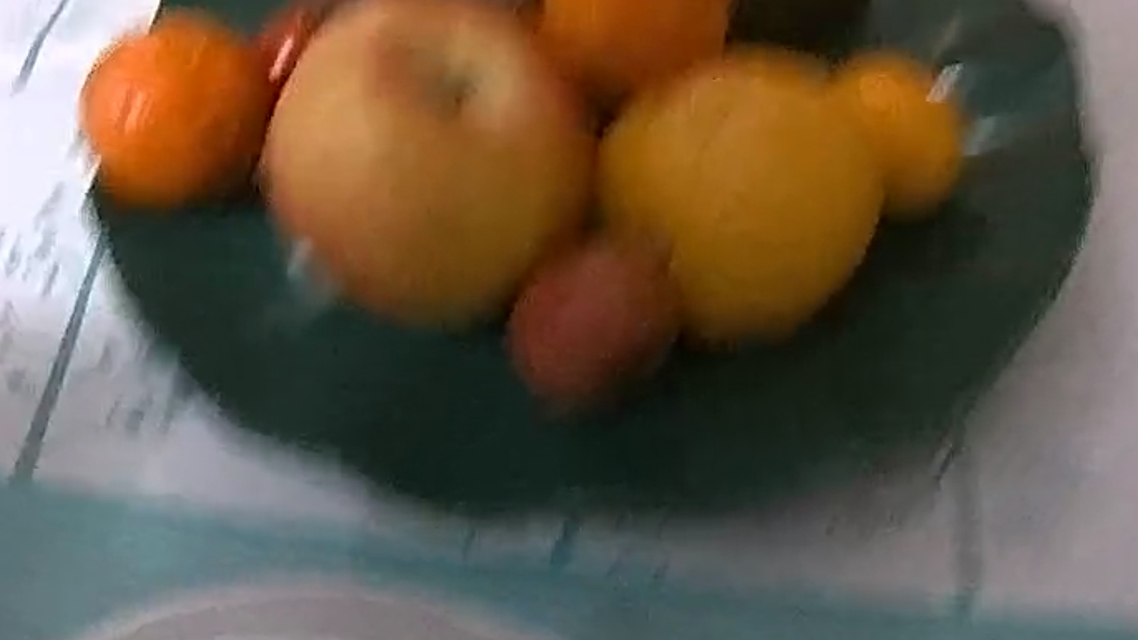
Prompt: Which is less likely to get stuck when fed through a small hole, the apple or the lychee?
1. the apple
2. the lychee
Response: 2

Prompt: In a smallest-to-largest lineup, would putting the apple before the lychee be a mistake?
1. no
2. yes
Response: 2

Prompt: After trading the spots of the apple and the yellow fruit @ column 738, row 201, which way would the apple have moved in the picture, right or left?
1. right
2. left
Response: 1

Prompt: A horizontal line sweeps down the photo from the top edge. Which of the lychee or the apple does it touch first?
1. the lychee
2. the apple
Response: 2

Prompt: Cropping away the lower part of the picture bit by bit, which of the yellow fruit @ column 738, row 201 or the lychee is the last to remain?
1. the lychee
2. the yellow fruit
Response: 2

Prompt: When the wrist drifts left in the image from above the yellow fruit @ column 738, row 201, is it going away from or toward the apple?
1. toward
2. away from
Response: 1

